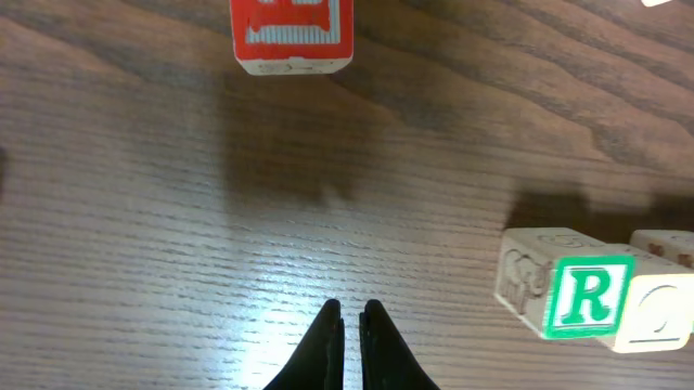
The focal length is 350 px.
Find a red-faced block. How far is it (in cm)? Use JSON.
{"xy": [293, 33], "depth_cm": 8.4}
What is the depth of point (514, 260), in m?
0.128
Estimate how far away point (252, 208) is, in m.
0.121
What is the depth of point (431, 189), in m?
0.130
